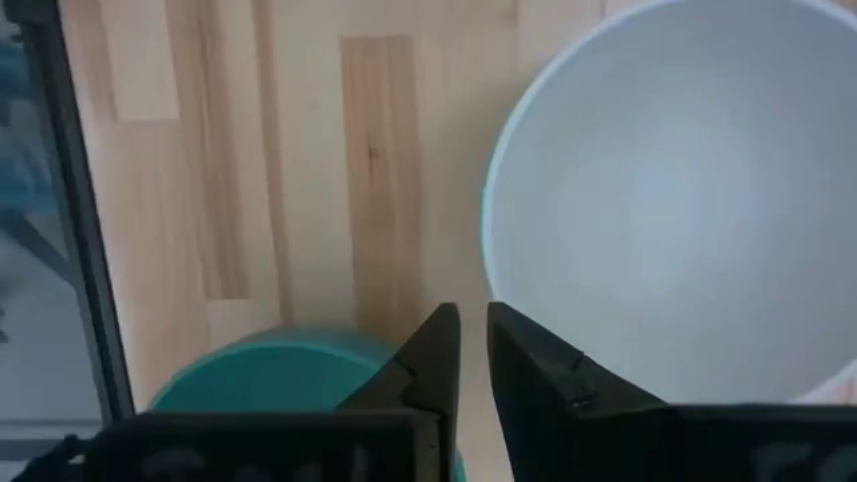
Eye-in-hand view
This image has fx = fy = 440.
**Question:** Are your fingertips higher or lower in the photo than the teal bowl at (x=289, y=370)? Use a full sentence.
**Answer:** The fingertips are higher in the photo.

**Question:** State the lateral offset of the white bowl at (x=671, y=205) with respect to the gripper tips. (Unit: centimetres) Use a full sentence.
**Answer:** Compared with the fingertips, the white bowl at (x=671, y=205) sits off to the side by 10.1 cm to the right.

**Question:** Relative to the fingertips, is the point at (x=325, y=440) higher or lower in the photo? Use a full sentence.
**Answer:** In the photo, the point at (x=325, y=440) appears lower than the fingertips.

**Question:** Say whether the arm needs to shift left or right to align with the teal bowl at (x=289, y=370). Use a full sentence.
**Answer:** Compared with the jaws, the teal bowl at (x=289, y=370) is off to the left.

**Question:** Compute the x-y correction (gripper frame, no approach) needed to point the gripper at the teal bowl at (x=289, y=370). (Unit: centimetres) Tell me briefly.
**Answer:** It's 9.0 cm to the left and 9.7 cm down.

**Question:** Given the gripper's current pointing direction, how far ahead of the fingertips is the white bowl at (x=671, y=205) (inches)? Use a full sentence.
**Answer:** Counting only the direction the gripper points, the white bowl at (x=671, y=205) is ahead of the jaw tips by 3.9 in.

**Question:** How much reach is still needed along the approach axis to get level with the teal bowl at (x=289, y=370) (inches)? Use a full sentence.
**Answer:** Depth-wise, along the approach, the teal bowl at (x=289, y=370) lies in front of the fingers by 4.2 in.

